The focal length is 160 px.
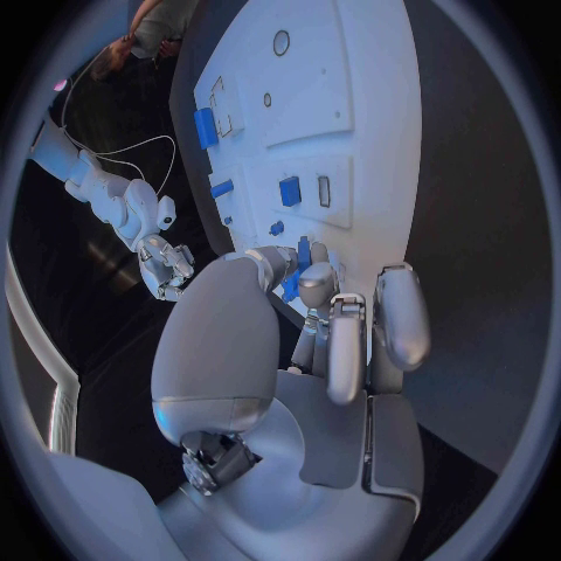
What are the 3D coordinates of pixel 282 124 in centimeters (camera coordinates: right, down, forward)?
(-0.1, -12.4, 12.9)

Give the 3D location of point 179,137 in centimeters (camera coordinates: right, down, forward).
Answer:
(-39.6, -43.9, 43.6)

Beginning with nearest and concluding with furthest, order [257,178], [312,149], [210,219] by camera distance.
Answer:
[312,149], [257,178], [210,219]

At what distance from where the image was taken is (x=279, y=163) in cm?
16.1

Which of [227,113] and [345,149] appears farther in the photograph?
[227,113]

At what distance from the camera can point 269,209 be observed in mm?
228

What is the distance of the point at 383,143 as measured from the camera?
0.083 m

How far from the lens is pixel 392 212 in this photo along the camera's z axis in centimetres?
10.3

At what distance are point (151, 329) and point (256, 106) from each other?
1.199 metres

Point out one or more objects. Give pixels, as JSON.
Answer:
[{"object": "gear", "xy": [299, 258]}]

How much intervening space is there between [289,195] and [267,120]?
7.5 cm

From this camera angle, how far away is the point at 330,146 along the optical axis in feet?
0.377

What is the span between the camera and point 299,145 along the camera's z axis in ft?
0.447

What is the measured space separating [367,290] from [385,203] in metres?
0.080

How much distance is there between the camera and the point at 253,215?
0.274 meters

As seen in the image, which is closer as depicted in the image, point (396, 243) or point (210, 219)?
point (396, 243)

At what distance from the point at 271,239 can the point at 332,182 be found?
0.505 ft

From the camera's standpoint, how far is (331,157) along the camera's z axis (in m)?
0.114
